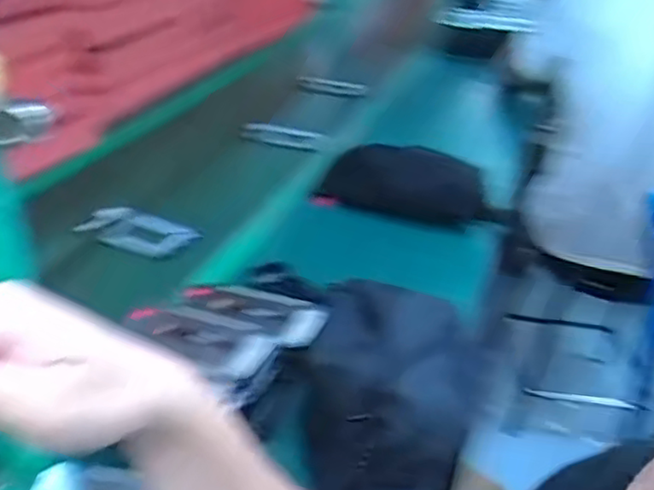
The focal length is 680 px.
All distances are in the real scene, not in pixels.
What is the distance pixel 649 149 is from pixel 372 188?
69.1 centimetres

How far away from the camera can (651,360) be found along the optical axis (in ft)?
5.22

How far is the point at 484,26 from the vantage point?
1.97m

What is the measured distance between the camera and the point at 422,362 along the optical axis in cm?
63.0

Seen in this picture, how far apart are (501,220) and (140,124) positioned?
75.4 cm

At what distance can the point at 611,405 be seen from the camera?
5.440 ft

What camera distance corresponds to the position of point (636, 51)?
1.45 m

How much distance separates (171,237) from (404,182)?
36.3 centimetres

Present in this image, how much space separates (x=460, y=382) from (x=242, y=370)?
0.668ft

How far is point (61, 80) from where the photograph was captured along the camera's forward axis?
4.123 feet

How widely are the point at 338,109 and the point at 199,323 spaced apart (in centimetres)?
108.5

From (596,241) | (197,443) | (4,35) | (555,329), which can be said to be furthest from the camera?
(555,329)

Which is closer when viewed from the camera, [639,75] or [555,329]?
[639,75]

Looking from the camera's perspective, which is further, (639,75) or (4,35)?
(639,75)

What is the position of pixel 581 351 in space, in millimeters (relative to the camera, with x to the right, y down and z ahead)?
(757, 316, 2030)

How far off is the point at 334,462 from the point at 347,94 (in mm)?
1236

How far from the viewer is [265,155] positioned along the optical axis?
4.377 ft

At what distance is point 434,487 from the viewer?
22.62 inches

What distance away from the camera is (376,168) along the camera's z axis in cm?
104.8

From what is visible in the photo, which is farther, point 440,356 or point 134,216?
point 134,216

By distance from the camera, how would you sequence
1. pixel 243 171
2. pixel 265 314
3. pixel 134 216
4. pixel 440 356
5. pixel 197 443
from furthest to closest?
1. pixel 243 171
2. pixel 134 216
3. pixel 265 314
4. pixel 440 356
5. pixel 197 443

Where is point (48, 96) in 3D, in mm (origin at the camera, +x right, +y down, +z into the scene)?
(-526, -281, 1288)

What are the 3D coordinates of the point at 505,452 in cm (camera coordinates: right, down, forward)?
(43.0, 49.8, 164.3)
